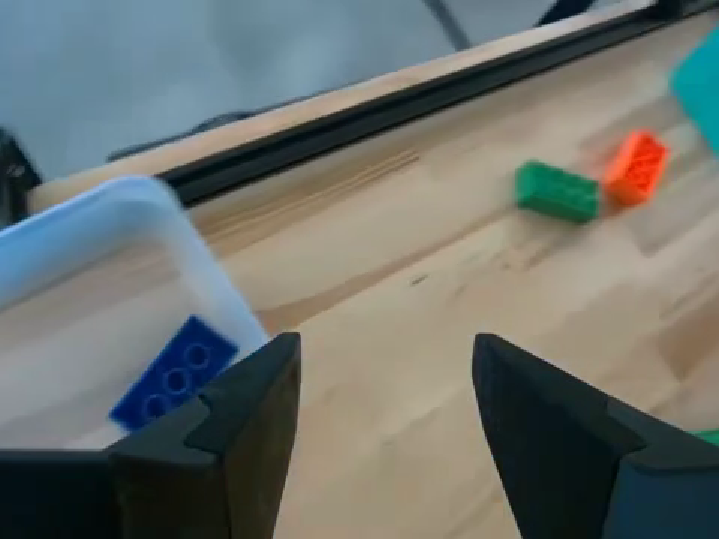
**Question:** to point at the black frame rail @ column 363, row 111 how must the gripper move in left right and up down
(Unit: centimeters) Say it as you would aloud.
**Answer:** left by zero centimetres and up by five centimetres

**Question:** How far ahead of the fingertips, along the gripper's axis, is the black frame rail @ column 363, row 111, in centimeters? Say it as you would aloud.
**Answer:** twenty-seven centimetres

